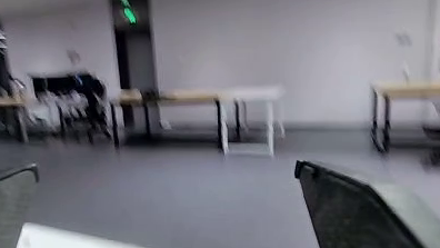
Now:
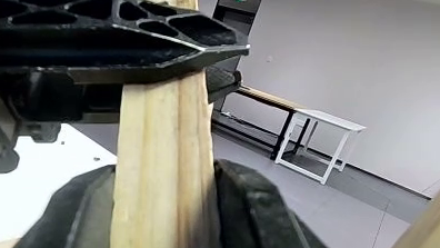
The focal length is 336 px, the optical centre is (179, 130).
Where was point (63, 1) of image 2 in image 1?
moved
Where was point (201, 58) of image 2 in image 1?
moved
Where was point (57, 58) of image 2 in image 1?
moved
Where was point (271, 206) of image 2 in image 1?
on the gripper
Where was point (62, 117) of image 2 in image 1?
moved
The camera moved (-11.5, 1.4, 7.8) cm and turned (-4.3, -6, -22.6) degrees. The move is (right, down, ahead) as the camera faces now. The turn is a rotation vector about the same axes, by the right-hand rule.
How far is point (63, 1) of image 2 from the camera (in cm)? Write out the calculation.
Match in image 1: it moved, so can't triangulate
Depth by eye ~ 11.1 cm
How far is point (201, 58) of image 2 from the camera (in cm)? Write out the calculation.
Match in image 1: it moved, so can't triangulate
Depth by eye ~ 10.5 cm
